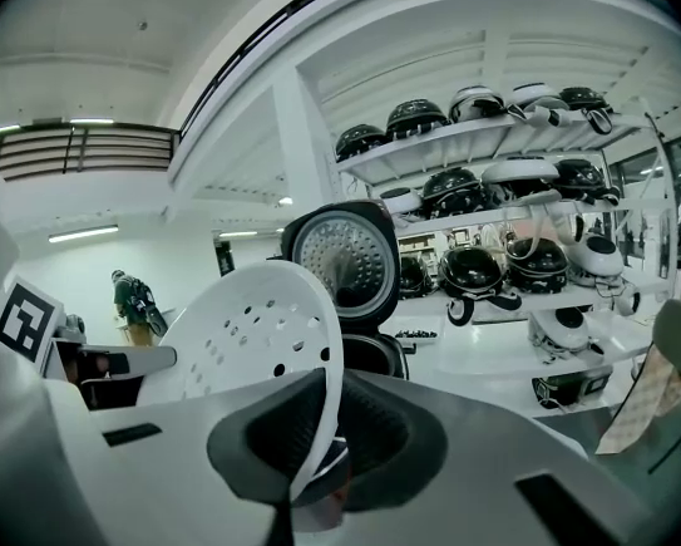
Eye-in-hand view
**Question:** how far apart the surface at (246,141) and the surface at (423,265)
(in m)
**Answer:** 2.160 m

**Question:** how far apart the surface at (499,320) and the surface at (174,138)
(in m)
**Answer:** 4.894 m

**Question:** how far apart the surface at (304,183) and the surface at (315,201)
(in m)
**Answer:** 0.134 m

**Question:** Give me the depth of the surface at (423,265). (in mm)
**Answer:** 1238 mm

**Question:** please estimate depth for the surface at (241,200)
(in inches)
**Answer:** 128.7 in

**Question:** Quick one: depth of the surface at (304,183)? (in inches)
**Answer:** 39.8 in

